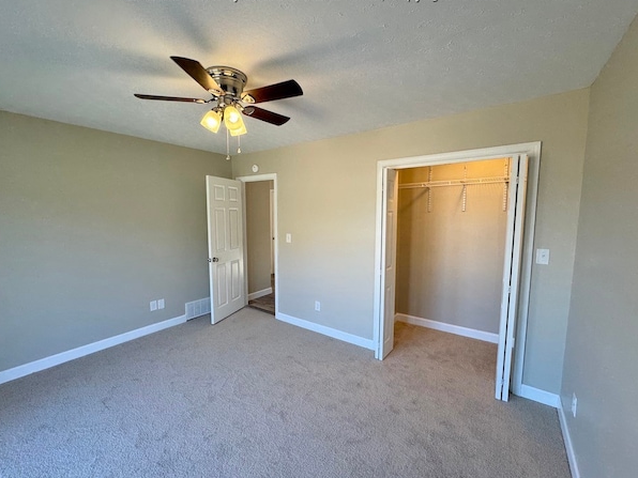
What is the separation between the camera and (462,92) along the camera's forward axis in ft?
6.74

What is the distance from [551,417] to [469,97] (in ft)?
8.15

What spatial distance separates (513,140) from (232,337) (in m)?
3.47

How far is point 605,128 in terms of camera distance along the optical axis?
1.61 m

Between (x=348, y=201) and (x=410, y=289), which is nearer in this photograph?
(x=348, y=201)

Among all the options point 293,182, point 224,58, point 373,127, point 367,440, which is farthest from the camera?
point 293,182

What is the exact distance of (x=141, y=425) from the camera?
199cm

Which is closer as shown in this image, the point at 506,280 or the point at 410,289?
the point at 506,280

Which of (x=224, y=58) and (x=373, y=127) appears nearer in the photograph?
(x=224, y=58)

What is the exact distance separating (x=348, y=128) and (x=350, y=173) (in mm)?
474

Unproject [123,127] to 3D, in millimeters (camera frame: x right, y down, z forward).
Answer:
(-2029, -1154, 2875)

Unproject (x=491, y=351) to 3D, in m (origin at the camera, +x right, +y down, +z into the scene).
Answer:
(1.92, 1.25, 3.15)

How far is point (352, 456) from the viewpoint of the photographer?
177cm

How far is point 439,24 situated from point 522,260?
1848mm

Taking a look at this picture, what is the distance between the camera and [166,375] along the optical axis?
102 inches

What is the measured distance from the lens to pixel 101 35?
1375 millimetres

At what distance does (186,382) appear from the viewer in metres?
2.50

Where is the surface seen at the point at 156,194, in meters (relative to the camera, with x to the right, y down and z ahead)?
(-2.03, -0.56, 3.46)

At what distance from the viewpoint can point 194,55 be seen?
5.08 feet

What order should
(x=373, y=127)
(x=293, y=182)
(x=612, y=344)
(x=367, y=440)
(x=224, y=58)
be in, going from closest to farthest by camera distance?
(x=612, y=344) → (x=224, y=58) → (x=367, y=440) → (x=373, y=127) → (x=293, y=182)

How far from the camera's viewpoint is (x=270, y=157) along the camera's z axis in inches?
151

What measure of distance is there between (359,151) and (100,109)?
7.92 ft

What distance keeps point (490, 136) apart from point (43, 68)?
3.19 metres
